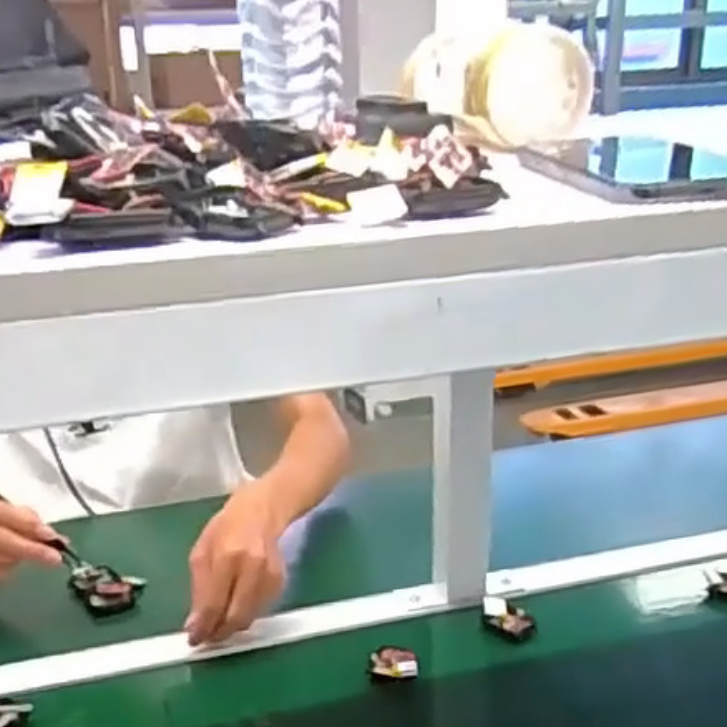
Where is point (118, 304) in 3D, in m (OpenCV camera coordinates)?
(-0.096, -0.022, 0.405)

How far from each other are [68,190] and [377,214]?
117 mm

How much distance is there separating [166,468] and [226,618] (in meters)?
0.354

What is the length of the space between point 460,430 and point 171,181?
0.518 meters

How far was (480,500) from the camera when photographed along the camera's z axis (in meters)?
0.894

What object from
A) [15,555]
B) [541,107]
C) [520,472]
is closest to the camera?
[541,107]

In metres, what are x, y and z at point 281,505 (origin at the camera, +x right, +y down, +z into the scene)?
(-0.077, 0.133, 0.945)

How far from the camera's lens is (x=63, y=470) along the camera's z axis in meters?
1.088

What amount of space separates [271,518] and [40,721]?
0.937 ft

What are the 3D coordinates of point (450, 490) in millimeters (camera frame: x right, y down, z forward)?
(76, 113, 895)

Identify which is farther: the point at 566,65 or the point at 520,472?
the point at 520,472

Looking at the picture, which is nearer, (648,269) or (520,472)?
(648,269)

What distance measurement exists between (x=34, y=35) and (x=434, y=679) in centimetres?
68.6

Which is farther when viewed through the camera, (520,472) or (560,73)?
(520,472)

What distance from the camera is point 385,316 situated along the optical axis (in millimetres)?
414

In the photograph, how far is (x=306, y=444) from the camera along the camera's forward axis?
104.0cm

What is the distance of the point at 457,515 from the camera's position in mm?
902

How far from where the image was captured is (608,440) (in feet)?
8.542

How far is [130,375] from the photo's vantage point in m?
0.411

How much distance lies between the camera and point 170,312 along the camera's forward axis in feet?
1.353

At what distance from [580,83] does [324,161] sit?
238 millimetres

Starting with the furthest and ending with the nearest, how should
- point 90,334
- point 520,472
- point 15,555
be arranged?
point 520,472, point 15,555, point 90,334

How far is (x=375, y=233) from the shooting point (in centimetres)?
40.3
